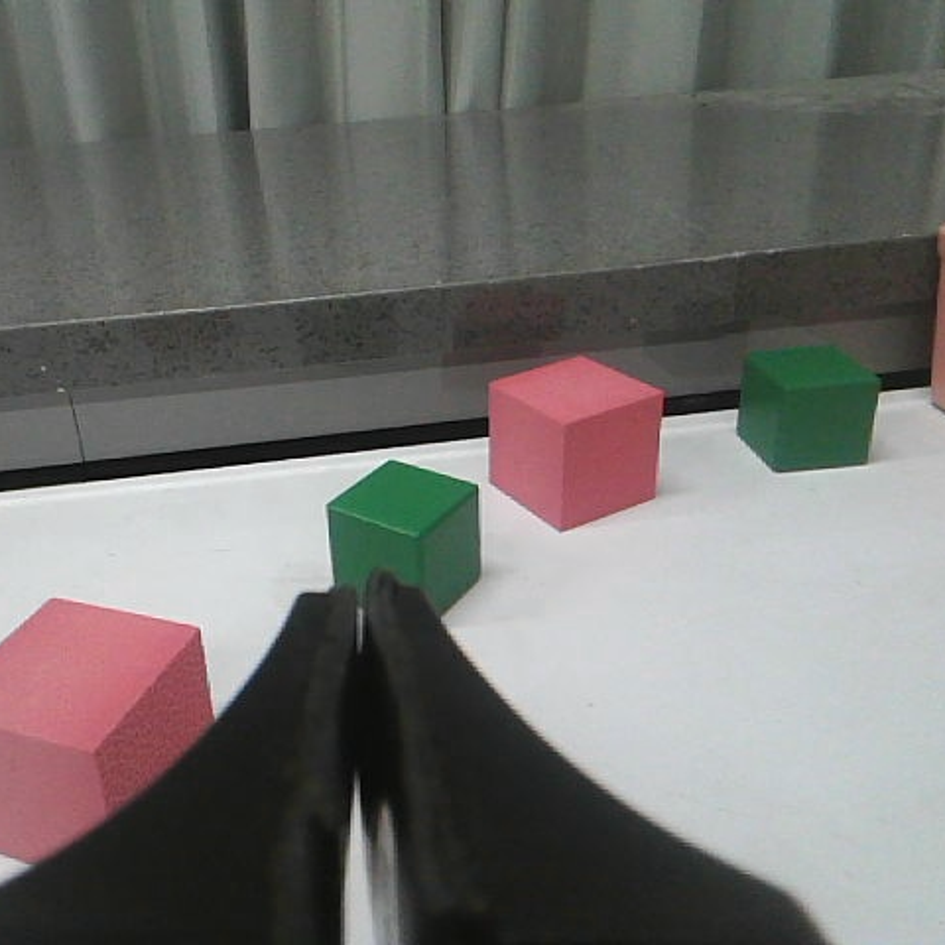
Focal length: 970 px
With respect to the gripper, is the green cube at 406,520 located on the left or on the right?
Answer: Right
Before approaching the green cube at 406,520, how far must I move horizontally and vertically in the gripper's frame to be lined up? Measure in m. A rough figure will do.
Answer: Right by 0.02 metres, then down by 0.10 metres
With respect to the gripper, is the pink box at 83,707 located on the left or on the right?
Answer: Left
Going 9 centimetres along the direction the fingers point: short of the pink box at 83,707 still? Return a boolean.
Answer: True
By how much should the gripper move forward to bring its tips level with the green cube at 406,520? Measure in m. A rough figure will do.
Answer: 0.26 metres
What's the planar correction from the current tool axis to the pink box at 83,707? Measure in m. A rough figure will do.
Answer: Left by 0.08 metres, then down by 0.11 metres
